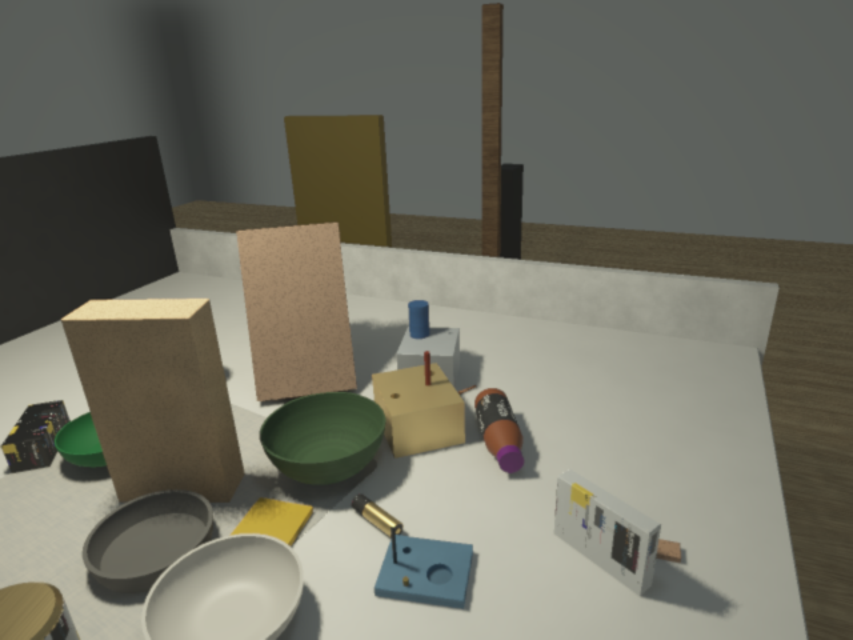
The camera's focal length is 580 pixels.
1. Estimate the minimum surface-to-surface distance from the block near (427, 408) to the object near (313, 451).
0.6 cm
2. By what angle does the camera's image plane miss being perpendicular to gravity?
66 degrees
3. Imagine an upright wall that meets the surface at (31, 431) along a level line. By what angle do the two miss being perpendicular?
0 degrees
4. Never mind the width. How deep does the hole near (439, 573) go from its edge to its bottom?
0.6 cm
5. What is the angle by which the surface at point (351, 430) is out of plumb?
41 degrees
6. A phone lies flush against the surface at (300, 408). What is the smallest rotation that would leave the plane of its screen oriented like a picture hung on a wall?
14 degrees
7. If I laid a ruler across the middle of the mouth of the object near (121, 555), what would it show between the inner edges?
11.3 cm
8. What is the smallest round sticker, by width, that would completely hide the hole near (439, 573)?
2.5 cm
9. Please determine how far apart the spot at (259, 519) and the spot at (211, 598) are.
9.9 cm
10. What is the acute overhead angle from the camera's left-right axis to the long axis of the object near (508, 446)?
86 degrees
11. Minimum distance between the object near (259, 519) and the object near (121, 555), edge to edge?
1.5 cm
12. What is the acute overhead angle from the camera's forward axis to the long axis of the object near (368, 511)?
44 degrees
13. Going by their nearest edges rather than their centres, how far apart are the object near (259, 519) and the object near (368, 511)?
4.3 cm
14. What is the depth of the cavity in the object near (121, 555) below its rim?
2.4 cm
